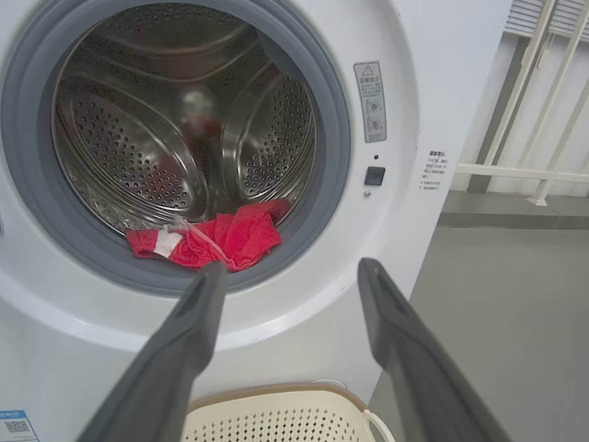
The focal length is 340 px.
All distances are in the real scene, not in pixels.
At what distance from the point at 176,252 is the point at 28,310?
0.531ft

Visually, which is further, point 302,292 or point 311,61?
point 302,292

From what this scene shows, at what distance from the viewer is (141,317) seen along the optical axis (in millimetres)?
401

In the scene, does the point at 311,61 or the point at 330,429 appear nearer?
the point at 311,61

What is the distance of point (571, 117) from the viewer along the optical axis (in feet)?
4.081

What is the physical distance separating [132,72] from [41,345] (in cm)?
42.6

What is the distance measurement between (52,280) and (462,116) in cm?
46.6

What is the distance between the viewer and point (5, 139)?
27.7 centimetres

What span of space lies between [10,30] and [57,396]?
410 millimetres

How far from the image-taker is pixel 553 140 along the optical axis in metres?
1.312

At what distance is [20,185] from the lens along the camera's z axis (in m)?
0.298

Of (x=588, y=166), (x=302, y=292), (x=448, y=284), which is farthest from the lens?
(x=588, y=166)

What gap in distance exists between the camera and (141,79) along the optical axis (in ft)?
1.846

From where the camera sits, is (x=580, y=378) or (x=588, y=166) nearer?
(x=580, y=378)

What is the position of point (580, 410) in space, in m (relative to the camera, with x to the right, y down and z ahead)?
(0.566, 0.376, 0.651)

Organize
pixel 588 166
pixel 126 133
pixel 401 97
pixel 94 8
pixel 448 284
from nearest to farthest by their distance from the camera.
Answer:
pixel 94 8 → pixel 401 97 → pixel 126 133 → pixel 448 284 → pixel 588 166

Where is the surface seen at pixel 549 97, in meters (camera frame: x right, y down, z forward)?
(0.923, -0.447, 1.192)

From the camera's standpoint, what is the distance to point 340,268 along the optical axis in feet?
1.420

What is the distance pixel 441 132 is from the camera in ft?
1.162

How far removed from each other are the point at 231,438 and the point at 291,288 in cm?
24.6

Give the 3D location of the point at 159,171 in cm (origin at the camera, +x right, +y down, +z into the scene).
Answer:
(-26.1, -9.5, 65.0)

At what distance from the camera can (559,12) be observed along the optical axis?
1.050 m

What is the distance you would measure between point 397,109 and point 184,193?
0.465 metres
